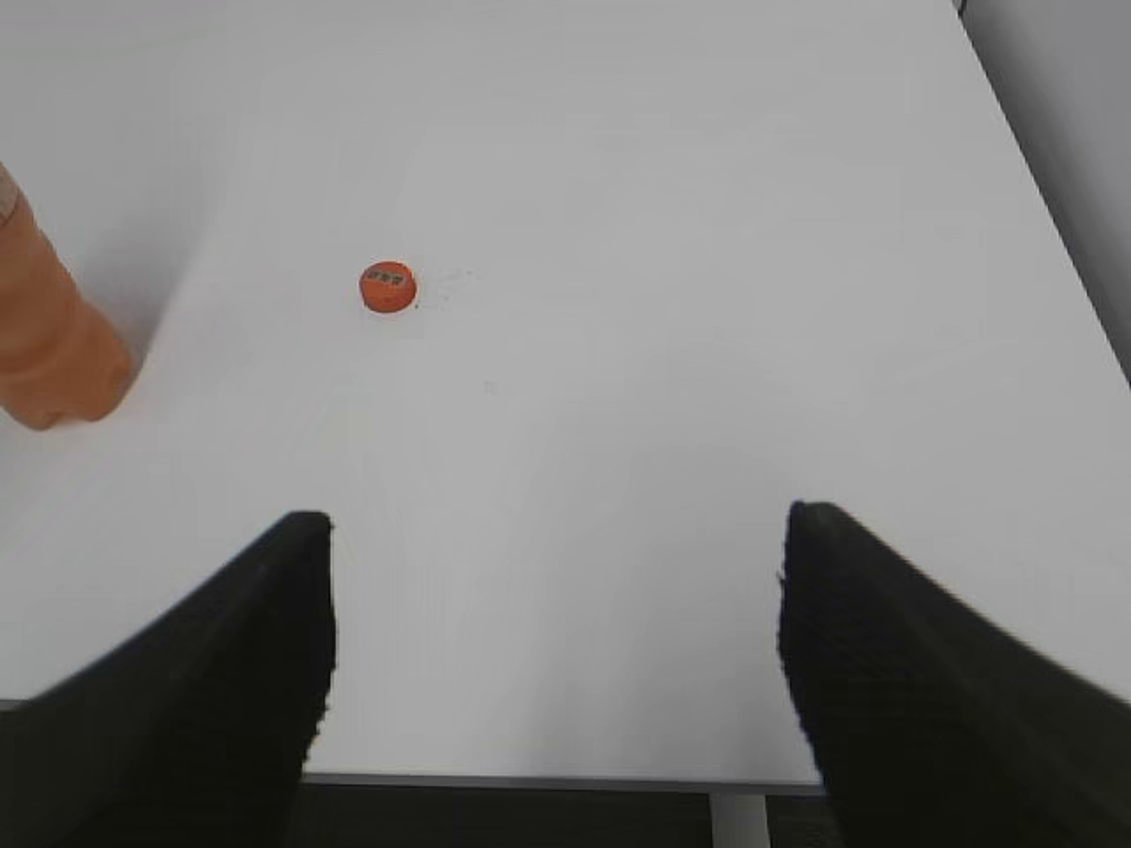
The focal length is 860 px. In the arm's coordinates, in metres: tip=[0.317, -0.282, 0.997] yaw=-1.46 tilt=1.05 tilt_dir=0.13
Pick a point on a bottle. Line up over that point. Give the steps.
Bottle: pixel (53, 345)
Where the gripper would land: below the picture
Offset right in the picture ≈ -0.237 m
Offset up in the picture ≈ 0.213 m
Picture right, in the arm's axes = (cos(yaw), sin(yaw)) = (cos(-1.46), sin(-1.46)) = (0.111, -0.994)
Picture up, in the arm's axes = (-sin(yaw), cos(yaw)) = (0.994, 0.111)
Move = offset right × picture right + offset up × picture up = -0.237 × (0.111, -0.994) + 0.213 × (0.994, 0.111) = (0.185, 0.259) m
Target = tip + move = (0.317, -0.282) + (0.185, 0.259) = (0.502, -0.023) m
Distance to move = √(0.185² + 0.259²) = 0.318 m
Already lined up (within 0.02 m)? 0.318 ≥ 0.02, so no
